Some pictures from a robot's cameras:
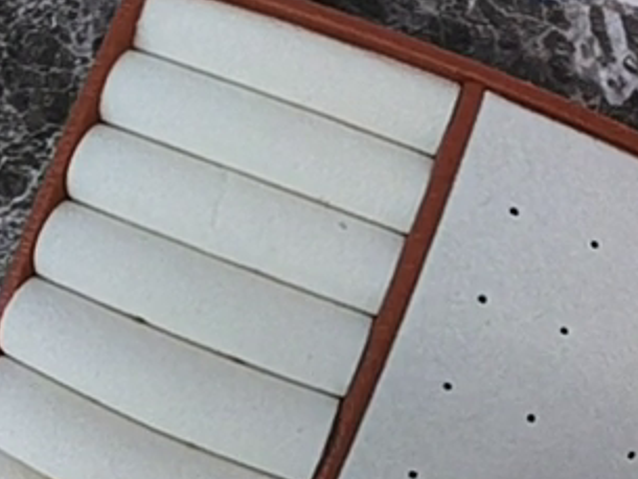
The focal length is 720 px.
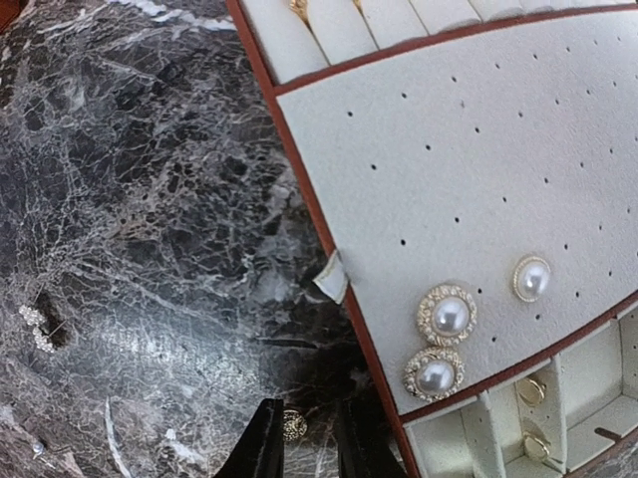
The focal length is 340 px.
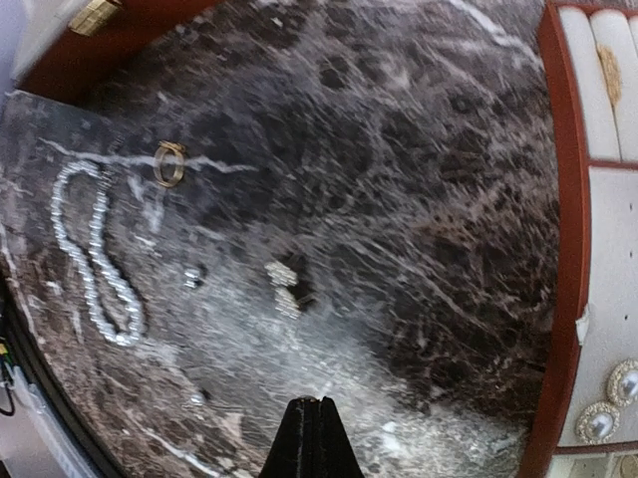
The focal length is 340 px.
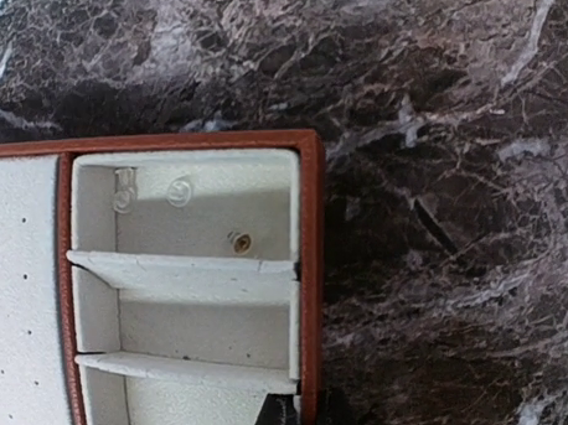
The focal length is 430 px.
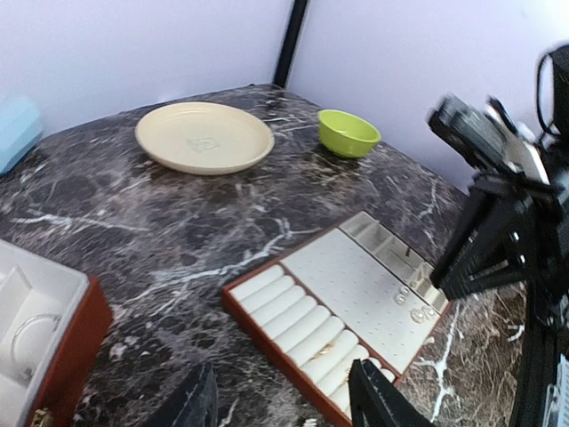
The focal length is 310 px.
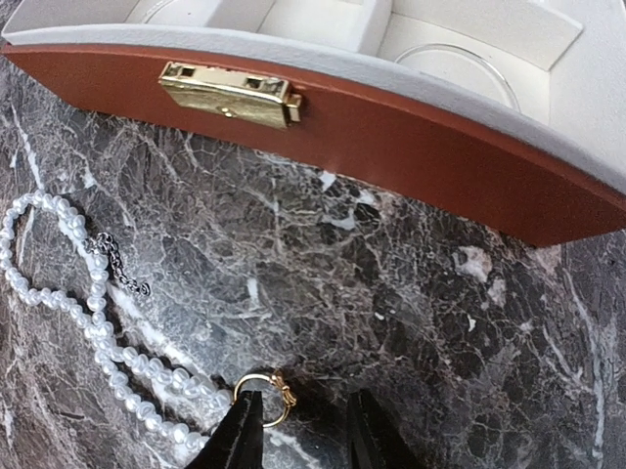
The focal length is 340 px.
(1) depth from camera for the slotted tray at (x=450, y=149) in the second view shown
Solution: Approx. 7.6 cm
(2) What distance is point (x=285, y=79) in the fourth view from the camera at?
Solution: Approx. 11.0 cm
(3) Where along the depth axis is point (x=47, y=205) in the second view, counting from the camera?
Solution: Approx. 11.3 cm
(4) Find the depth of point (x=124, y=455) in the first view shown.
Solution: Approx. 10.6 cm
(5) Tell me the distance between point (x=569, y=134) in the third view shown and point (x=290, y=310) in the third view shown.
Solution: Approx. 11.8 cm
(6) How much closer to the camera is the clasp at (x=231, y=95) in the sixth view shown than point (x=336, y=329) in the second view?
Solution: 3.3 cm
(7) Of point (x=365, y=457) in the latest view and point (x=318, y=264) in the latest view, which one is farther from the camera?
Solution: Point (x=318, y=264) in the latest view
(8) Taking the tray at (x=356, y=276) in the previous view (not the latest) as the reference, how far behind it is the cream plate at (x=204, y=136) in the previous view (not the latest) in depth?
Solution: Approx. 16.6 cm
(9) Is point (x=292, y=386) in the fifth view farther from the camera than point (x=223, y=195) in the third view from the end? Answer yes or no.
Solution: Yes
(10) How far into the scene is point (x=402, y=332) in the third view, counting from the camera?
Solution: Approx. 12.1 cm
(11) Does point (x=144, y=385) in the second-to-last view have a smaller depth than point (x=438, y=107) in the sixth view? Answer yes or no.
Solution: No
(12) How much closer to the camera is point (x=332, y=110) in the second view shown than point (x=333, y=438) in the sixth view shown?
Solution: 3.1 cm
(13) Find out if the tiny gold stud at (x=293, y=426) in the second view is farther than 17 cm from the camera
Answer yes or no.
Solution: No
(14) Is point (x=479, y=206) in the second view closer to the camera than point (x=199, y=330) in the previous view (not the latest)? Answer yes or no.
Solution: Yes
